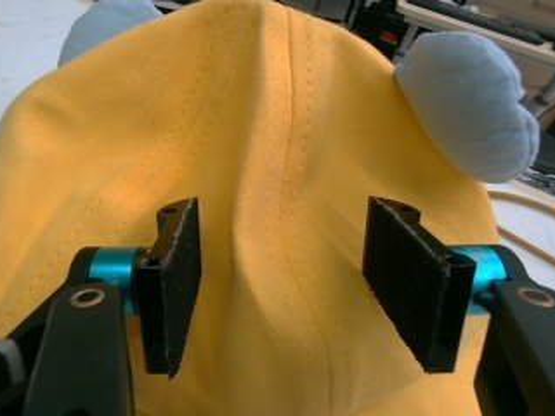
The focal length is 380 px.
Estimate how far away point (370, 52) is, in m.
0.094
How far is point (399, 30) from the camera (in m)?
2.289
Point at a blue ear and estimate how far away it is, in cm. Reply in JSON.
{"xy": [457, 73], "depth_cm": 9.1}
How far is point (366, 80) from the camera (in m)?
0.094
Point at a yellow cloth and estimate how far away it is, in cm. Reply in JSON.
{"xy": [221, 85], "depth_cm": 9.9}
